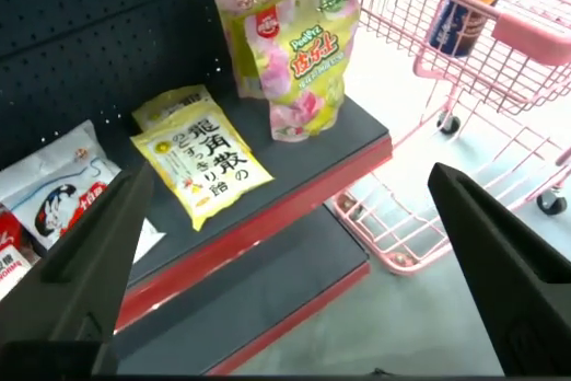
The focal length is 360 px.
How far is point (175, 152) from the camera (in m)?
0.530
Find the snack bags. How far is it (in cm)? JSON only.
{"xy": [204, 150], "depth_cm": 53.3}
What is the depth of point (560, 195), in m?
1.019
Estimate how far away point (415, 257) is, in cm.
88.8
